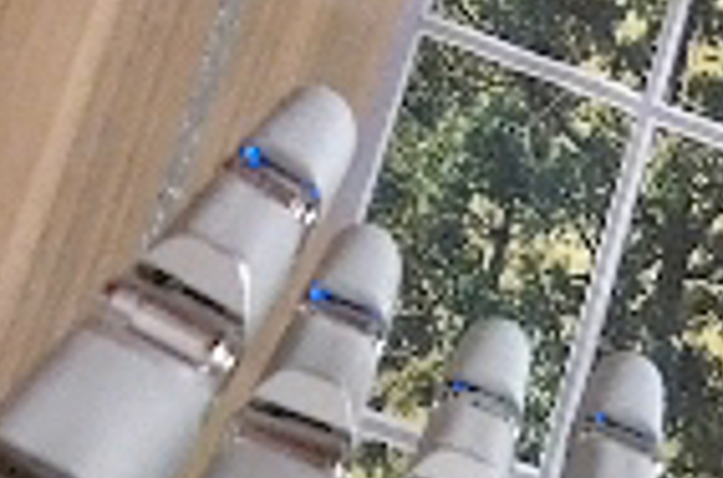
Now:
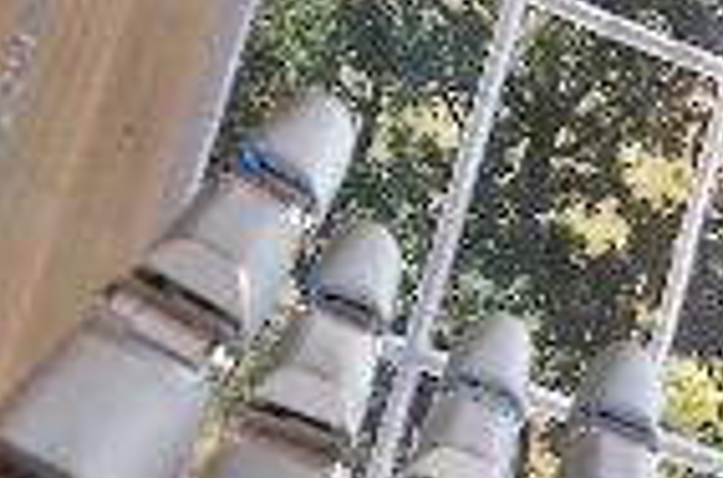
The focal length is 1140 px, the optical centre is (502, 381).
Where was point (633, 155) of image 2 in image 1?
out of view
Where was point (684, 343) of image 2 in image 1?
out of view
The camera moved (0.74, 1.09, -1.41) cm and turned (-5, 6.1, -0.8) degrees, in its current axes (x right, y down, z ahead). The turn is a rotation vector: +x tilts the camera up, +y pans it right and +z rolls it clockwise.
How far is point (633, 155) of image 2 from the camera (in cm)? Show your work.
Same point in image 1: out of view, so can't triangulate
Depth by eye ≈ 64.3 cm
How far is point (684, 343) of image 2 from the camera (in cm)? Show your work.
Same point in image 1: out of view, so can't triangulate
Depth by eye ≈ 64.6 cm
